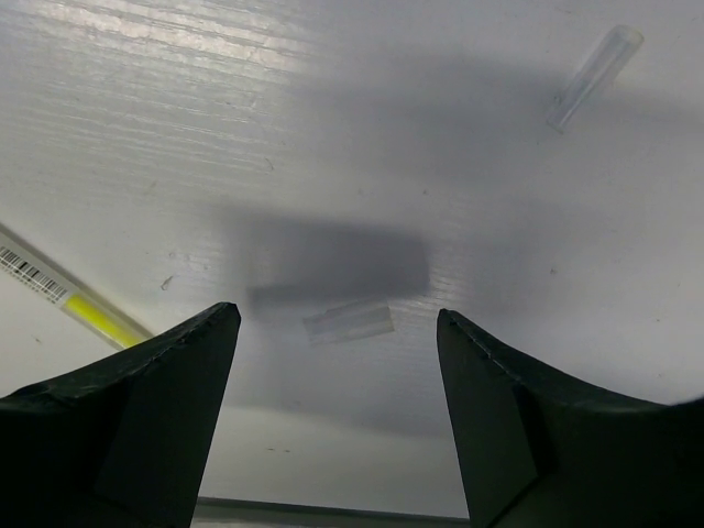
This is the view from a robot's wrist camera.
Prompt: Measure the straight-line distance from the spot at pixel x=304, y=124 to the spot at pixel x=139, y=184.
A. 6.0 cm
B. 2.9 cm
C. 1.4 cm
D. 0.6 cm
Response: A

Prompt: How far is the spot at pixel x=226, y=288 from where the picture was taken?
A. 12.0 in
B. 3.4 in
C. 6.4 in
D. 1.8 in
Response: C

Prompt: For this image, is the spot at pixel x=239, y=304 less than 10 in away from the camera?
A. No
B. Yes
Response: B

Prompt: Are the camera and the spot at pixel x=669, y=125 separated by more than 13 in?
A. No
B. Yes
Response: A

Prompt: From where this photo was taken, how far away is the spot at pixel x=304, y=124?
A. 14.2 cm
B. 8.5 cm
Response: A

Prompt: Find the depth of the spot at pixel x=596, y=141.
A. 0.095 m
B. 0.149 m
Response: B

